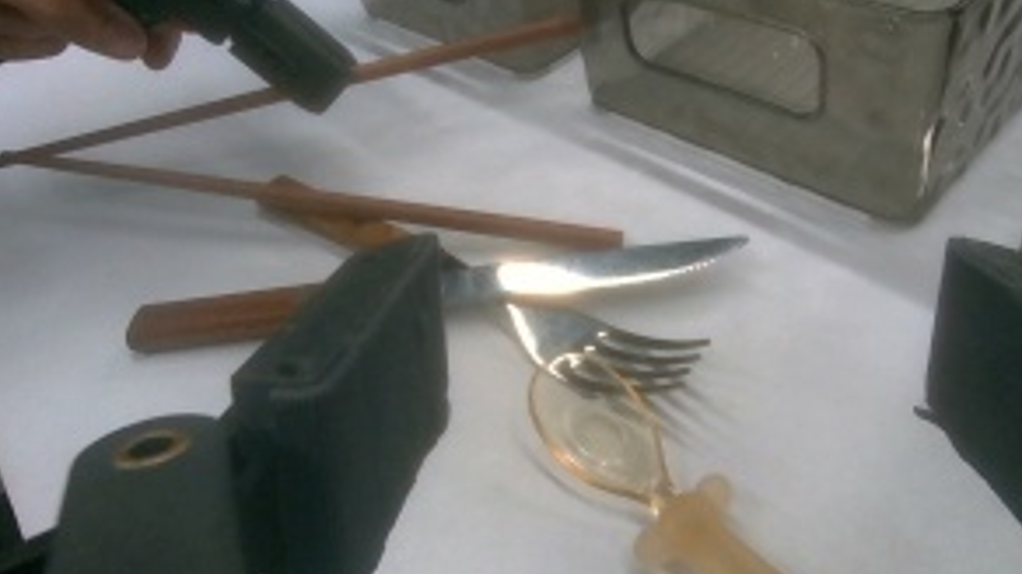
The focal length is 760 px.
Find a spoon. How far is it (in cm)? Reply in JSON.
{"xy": [596, 428], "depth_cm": 20.8}
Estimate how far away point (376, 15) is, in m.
0.426
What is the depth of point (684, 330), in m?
0.230
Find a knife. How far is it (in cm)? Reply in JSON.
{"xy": [215, 320], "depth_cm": 24.6}
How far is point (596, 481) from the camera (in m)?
0.194
